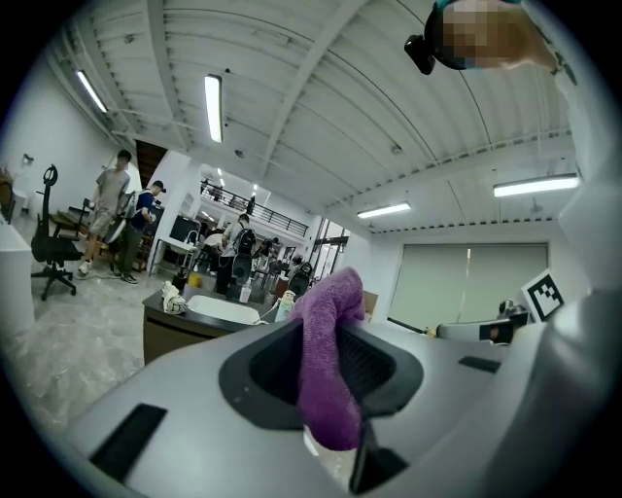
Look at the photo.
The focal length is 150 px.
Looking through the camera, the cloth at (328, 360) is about 0.3 ft away.
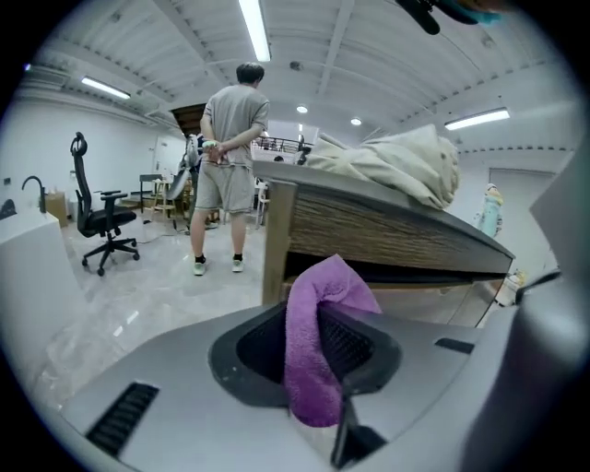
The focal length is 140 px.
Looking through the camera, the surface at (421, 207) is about 0.3 ft away.
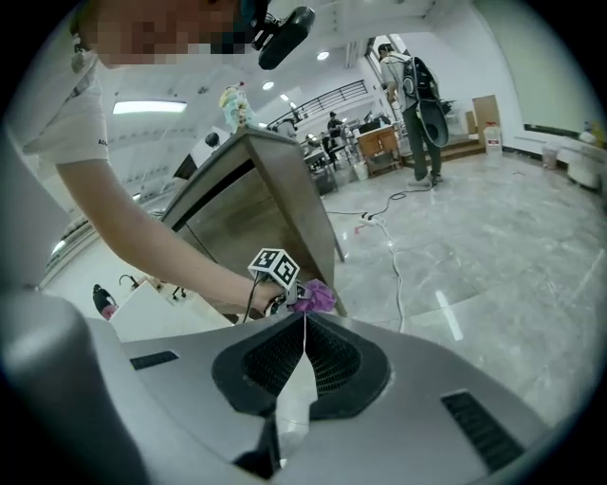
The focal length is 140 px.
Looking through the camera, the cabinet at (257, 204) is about 1.1 ft away.
